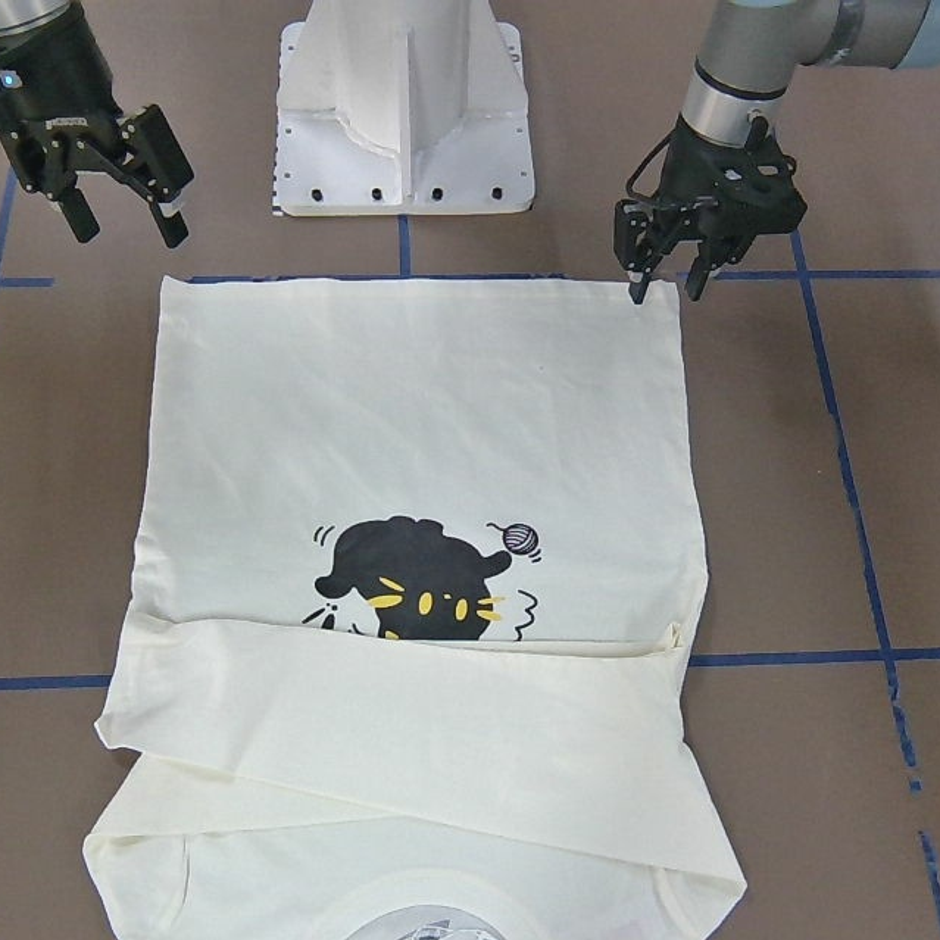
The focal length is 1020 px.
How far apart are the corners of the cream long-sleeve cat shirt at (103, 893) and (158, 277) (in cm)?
55.9
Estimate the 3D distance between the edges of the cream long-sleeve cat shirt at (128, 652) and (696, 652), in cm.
45.7
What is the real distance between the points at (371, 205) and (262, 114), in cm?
18.1
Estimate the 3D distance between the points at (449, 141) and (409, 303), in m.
0.198
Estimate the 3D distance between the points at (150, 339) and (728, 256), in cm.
54.5
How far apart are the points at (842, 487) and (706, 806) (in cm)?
33.1
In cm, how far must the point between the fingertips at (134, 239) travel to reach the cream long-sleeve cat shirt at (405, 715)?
43.5
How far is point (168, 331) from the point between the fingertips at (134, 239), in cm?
15.2
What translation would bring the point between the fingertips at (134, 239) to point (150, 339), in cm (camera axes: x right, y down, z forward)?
-3.7, 4.9, 15.5
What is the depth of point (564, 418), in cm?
93.9
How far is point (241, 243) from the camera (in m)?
1.012
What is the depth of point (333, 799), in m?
0.784
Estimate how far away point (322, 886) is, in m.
0.758
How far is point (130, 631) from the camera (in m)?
0.813
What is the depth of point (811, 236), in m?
1.048
